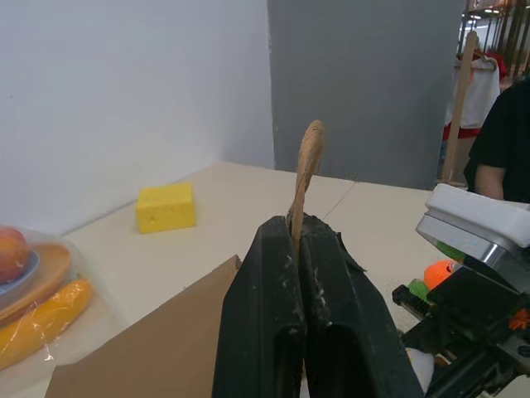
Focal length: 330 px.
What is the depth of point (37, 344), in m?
0.344
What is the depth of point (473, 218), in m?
0.137
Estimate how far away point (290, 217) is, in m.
0.086
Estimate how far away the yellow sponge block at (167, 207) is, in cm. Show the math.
Real size ≈ 10.3 cm
Opposite edges: (137, 211), (193, 204)
Size in pixels = √((193 - 137)² + (211 - 204)²) = 56 px
Depth = focal length · real size / size in pixels = 330 · 10.3 / 56 = 60.7 cm
